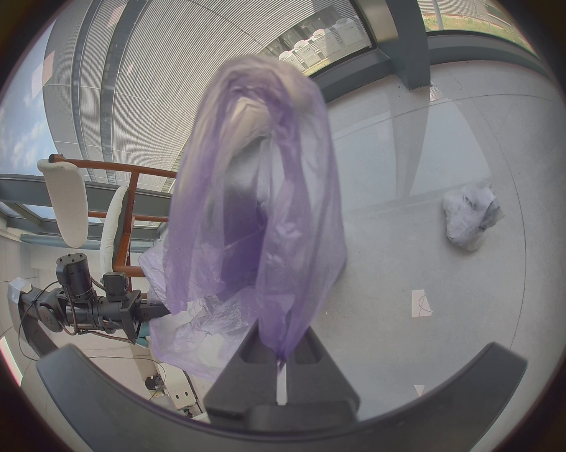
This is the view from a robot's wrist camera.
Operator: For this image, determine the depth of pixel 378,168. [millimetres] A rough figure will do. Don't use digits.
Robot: two hundred eighty-one millimetres
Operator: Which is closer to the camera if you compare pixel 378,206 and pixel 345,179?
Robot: pixel 378,206
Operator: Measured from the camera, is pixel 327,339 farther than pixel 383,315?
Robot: yes
